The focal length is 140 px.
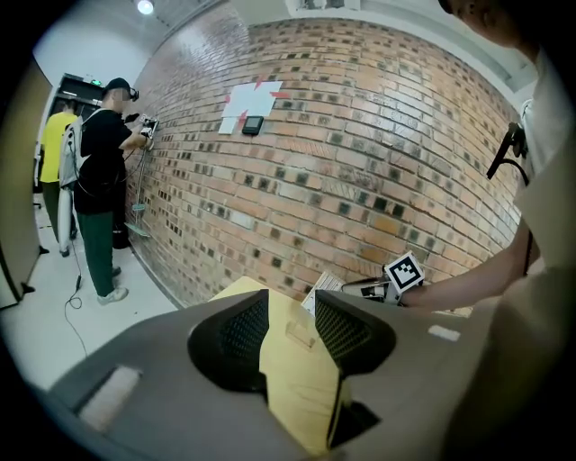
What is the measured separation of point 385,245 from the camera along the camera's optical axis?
44.2cm

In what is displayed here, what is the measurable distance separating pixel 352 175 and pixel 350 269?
357 mm

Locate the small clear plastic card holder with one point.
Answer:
(301,331)

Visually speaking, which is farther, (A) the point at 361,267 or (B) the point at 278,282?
(B) the point at 278,282

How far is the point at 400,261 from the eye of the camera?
23.2cm

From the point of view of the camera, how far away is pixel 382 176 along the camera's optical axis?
414 millimetres

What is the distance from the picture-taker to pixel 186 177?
2.209 feet

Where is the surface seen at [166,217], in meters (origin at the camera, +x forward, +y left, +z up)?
(0.782, 0.889, 0.077)

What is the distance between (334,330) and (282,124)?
0.650 meters

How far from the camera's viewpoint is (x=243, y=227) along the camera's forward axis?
0.598 metres

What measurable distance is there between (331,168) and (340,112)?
0.806 feet

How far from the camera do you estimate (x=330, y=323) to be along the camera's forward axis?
7.6cm

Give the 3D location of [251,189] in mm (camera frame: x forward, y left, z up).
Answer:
(562, 161, 167)

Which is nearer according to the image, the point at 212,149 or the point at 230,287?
the point at 230,287

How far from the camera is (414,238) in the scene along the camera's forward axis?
40.6cm

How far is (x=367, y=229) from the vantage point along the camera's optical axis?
17.92 inches

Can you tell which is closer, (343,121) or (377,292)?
(377,292)

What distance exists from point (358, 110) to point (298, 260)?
2.153 feet
